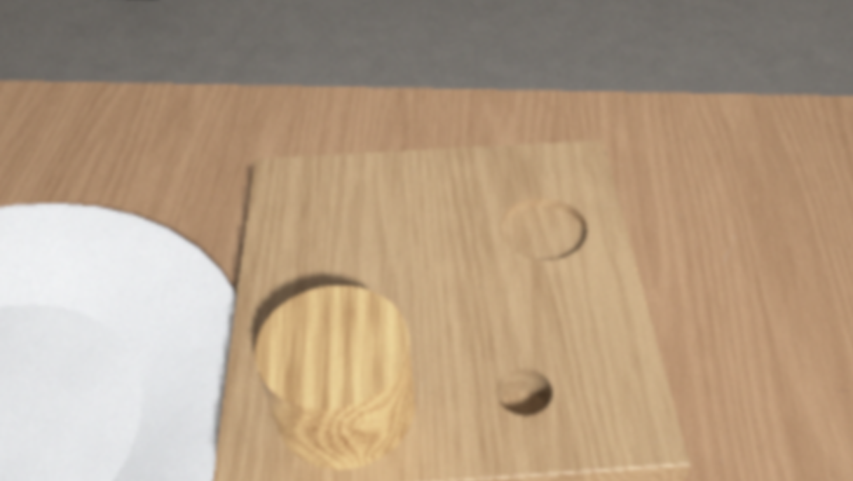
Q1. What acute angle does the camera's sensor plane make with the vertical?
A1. about 46 deg

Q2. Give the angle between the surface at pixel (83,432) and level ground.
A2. about 0 deg

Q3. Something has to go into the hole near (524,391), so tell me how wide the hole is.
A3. about 2 cm

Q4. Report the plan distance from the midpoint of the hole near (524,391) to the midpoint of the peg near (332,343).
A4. about 7 cm

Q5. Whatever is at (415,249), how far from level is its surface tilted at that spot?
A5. about 0 deg

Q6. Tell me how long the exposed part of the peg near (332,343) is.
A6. about 4 cm

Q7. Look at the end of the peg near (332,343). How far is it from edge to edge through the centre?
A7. about 5 cm

